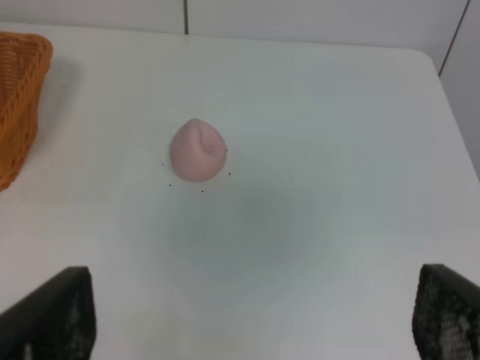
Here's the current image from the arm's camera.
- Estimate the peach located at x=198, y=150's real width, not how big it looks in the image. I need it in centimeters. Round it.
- Close to 6 cm.
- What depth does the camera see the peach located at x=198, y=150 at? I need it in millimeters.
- Roughly 482 mm from the viewpoint.
